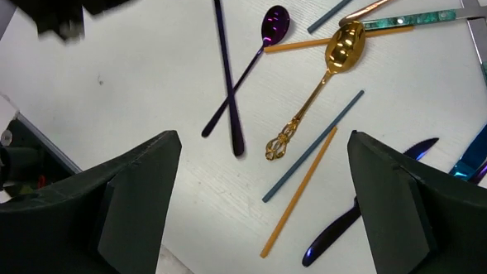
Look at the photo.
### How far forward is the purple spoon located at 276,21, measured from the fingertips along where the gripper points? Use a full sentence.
Depth-wise, along the approach, the purple spoon located at 276,21 lies in front of the fingers by 26.3cm.

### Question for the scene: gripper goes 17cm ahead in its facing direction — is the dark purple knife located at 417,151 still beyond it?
No.

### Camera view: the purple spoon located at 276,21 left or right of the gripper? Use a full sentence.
The side of the gripper that the purple spoon located at 276,21 is on is the right.

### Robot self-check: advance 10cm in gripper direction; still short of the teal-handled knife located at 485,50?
Yes.

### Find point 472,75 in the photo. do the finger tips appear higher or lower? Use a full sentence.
The finger tips are lower in the photo.

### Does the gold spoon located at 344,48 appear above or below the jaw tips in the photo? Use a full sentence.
The gold spoon located at 344,48 appears above the jaw tips in the photo.

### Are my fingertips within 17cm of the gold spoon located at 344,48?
No.

